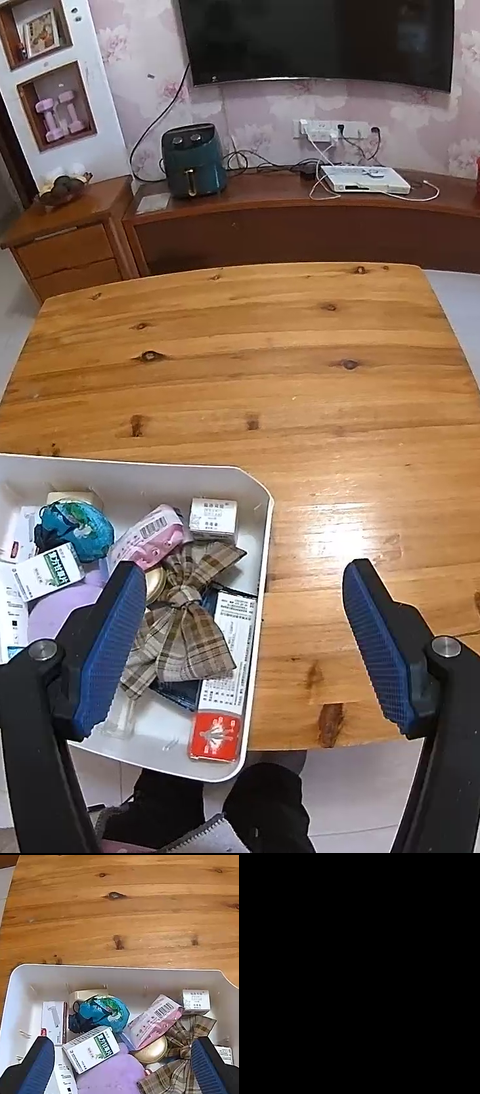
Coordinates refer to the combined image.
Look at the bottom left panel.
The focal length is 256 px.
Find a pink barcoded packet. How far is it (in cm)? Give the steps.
Location: (153, 1020)
Endpoints: (129, 1044), (175, 1001)
Size in the image = sqrt((175 - 129)**2 + (1044 - 1001)**2) = 63 px
Real size ~ 8.2 cm
Depth = focal length * real size / size in the image = 256 * 8.2 / 63 = 33.3 cm
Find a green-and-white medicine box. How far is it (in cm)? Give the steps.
Location: (92, 1049)
Endpoints: (69, 1061), (114, 1035)
Size in the image = sqrt((114 - 69)**2 + (1061 - 1035)**2) = 52 px
Real size ~ 6.1 cm
Depth = focal length * real size / size in the image = 256 * 6.1 / 52 = 30.0 cm
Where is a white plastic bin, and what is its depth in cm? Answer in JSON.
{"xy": [20, 1014], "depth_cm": 33.0}
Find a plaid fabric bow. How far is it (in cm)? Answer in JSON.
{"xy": [178, 1071], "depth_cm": 29.6}
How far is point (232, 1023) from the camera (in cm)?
31.2
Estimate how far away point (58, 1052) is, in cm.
29.7
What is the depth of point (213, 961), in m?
0.41
